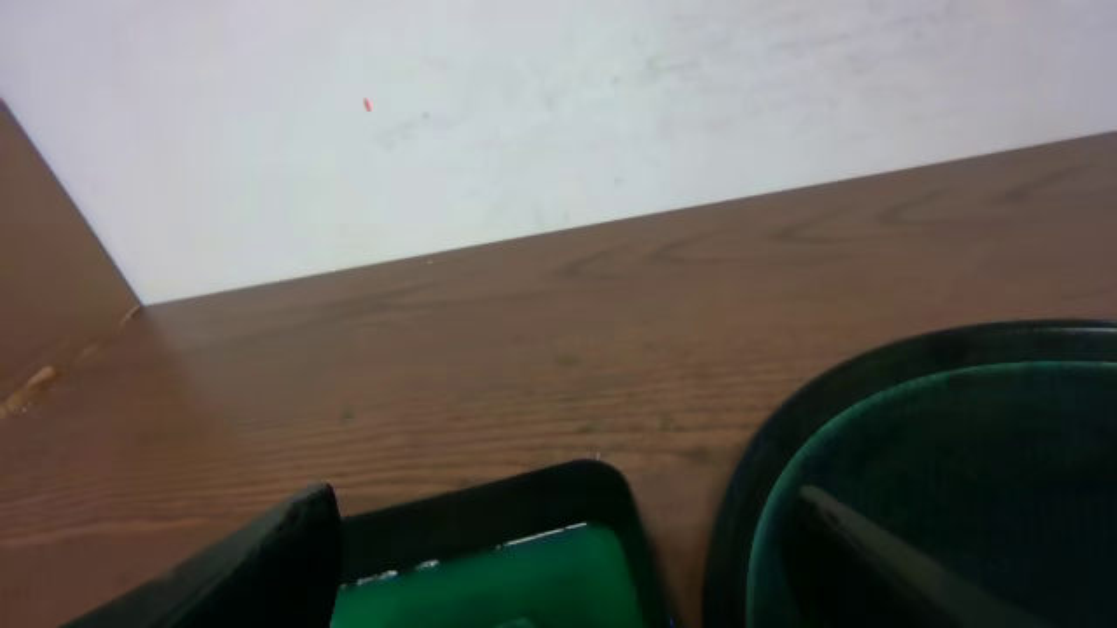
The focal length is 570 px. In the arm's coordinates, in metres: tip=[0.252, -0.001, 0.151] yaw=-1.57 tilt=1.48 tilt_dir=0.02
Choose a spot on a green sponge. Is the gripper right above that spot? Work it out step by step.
Green sponge: at (498, 585)
Spot straight below the gripper: below the image
Gap right in the image ≈ -0.062 m
Gap up in the image ≈ 0.101 m
Image right, in the arm's axes = (cos(yaw), sin(yaw)) = (cos(-1.57), sin(-1.57)) = (0.001, -1.000)
Image up, in the arm's axes = (-sin(yaw), cos(yaw)) = (1.000, 0.001)
Move = gap right × image right + gap up × image up = -0.062 × (0.001, -1.000) + 0.101 × (1.000, 0.001) = (0.101, 0.062) m
New position = tip + move = (0.252, -0.001) + (0.101, 0.062) = (0.353, 0.061) m
Distance to move = √(0.101² + 0.062²) = 0.119 m
Lined up (within 0.02 m)? 0.119 ≥ 0.02, so no
